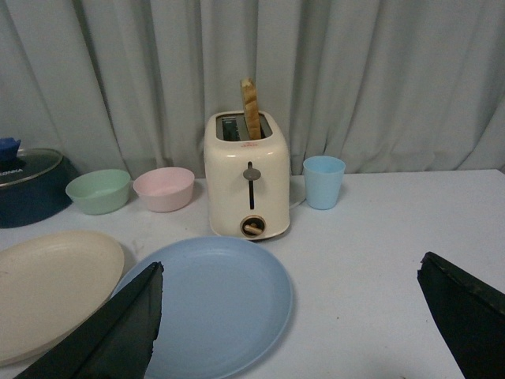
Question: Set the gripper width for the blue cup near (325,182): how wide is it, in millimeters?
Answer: 67 mm or so.

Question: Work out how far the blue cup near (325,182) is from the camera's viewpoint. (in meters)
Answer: The camera is 0.561 m from the blue cup near (325,182).

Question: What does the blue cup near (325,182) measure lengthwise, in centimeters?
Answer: My estimate is 10.5 cm.

